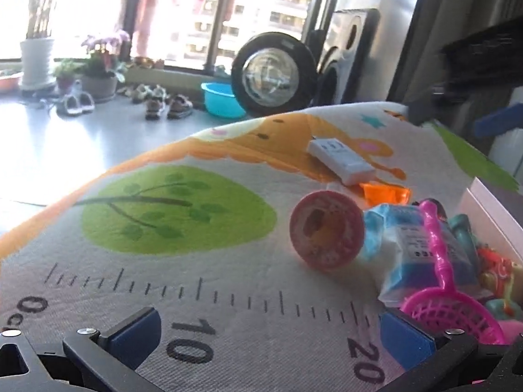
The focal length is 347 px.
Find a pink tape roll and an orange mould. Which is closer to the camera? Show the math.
Pink tape roll: at (326, 229), depth ≈ 23.9 cm
Orange mould: at (386, 192), depth ≈ 33.5 cm
Comparison: 23.9 < 33.5
Closer: pink tape roll
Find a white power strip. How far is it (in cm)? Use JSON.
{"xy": [340, 157], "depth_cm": 39.7}
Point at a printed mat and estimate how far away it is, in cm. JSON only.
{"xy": [185, 338], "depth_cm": 17.0}
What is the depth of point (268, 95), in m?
1.77
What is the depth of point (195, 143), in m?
0.39
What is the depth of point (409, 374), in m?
0.07
